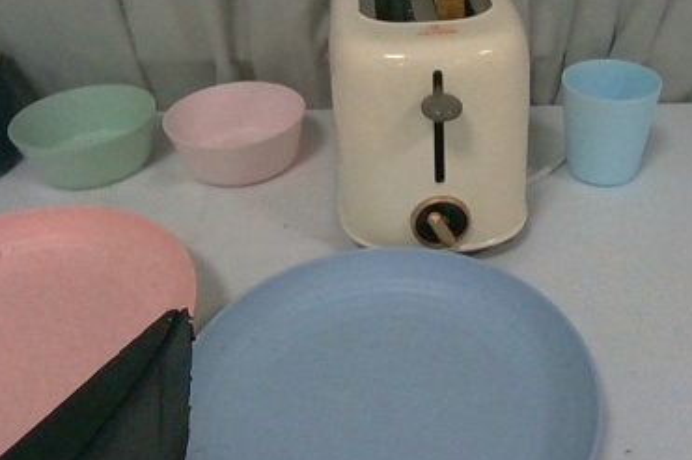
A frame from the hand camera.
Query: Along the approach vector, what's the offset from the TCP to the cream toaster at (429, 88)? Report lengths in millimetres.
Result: 332 millimetres or so.
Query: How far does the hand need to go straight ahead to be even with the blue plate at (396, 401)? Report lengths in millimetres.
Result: The blue plate at (396, 401) is 211 millimetres ahead.
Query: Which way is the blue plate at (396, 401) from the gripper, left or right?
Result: Left.
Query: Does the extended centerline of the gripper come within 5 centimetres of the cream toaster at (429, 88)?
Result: no
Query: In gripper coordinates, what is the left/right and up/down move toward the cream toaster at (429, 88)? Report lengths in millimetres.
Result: You'd move 7 millimetres right and 124 millimetres down.
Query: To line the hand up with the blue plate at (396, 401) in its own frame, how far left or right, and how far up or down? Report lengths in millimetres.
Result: Move 13 millimetres left and 259 millimetres down.
